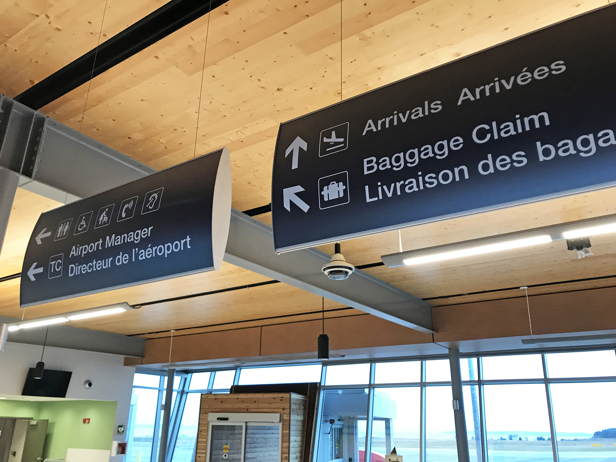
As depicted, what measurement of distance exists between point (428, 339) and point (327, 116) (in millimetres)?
6237

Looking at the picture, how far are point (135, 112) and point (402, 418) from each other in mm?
8799

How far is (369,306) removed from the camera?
6.04 metres

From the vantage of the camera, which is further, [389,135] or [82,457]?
[82,457]

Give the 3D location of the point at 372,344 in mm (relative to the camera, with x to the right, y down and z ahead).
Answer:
(1066, 1879, 8016)

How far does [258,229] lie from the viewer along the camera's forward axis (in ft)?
15.1

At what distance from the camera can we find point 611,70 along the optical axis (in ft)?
4.78

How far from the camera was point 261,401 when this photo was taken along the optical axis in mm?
10016

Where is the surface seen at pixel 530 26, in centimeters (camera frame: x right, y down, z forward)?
(113, -104, 246)

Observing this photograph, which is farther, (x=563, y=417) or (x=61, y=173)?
(x=563, y=417)

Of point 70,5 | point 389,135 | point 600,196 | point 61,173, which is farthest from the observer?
point 600,196

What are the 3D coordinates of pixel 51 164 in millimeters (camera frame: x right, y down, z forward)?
(-1602, -418, 3016)

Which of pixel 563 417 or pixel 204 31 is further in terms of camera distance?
pixel 563 417

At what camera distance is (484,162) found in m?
1.53

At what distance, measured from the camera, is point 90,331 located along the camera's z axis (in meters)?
10.1

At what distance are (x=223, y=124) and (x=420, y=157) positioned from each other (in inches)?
76.1

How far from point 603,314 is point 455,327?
195 centimetres

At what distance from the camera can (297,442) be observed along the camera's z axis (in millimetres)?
9805

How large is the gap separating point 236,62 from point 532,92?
5.65ft

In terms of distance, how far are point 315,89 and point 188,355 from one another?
8.59m

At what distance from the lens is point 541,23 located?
245cm

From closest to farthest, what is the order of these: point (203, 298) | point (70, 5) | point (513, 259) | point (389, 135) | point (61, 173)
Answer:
point (389, 135)
point (70, 5)
point (61, 173)
point (513, 259)
point (203, 298)

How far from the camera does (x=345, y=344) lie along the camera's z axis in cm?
829
